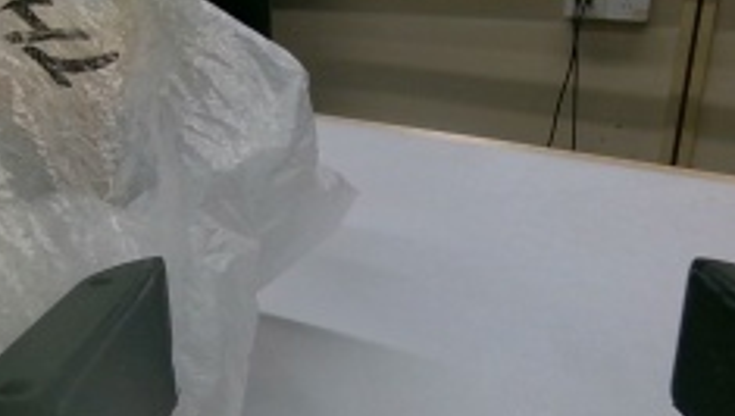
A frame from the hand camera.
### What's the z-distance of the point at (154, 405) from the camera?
9.0 centimeters

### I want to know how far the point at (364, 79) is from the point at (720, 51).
85.8 centimeters

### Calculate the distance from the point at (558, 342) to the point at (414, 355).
6.6 centimeters

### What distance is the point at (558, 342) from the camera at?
30.6 centimeters

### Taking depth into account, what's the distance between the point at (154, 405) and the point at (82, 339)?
2.0 centimeters

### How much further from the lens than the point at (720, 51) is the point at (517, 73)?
22.0 centimeters

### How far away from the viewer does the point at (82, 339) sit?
7.4 centimeters

